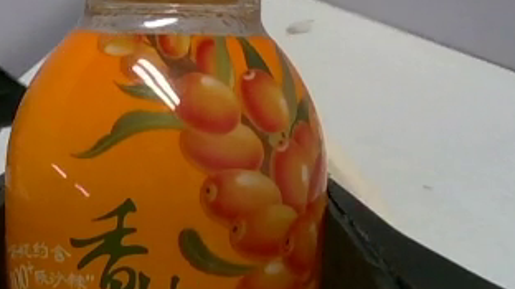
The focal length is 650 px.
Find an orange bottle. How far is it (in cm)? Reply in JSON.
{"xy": [164, 205], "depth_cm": 10.0}
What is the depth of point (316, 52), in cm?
74.0
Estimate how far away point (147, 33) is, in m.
0.108
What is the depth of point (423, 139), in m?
0.625
